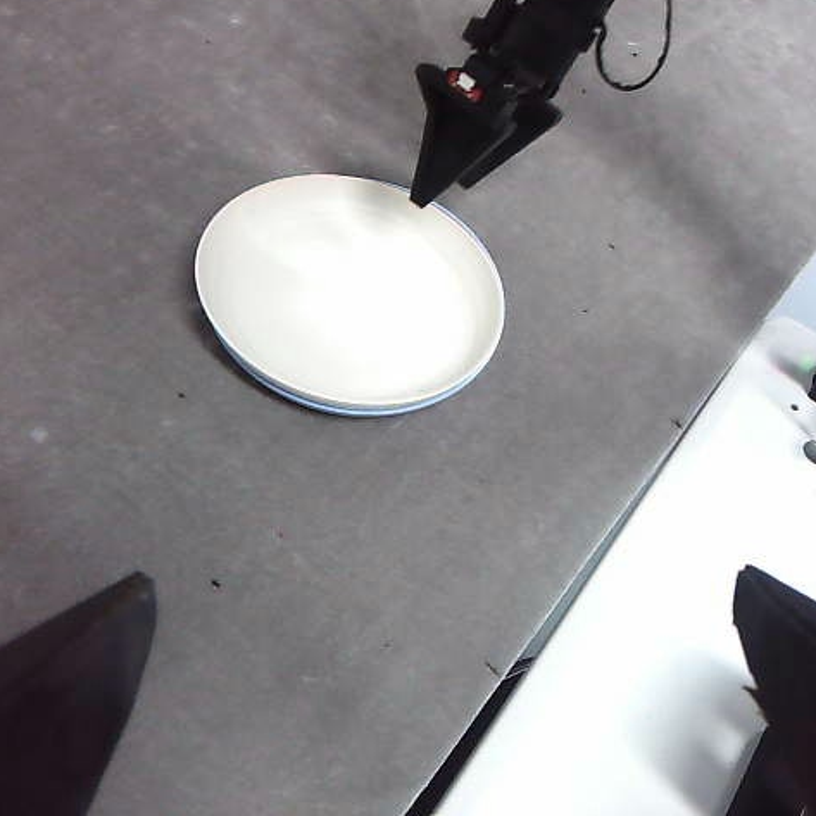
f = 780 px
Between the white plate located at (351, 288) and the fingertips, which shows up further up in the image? In the image, the white plate located at (351, 288) appears further up.
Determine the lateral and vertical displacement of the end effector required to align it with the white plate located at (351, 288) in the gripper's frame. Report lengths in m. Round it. Move the gripper 0.07 m to the left and 0.04 m down.
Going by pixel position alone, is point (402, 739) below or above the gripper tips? In the shot, point (402, 739) is below the gripper tips.
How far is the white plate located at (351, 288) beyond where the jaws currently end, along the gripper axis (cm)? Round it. I'd say 42 cm.
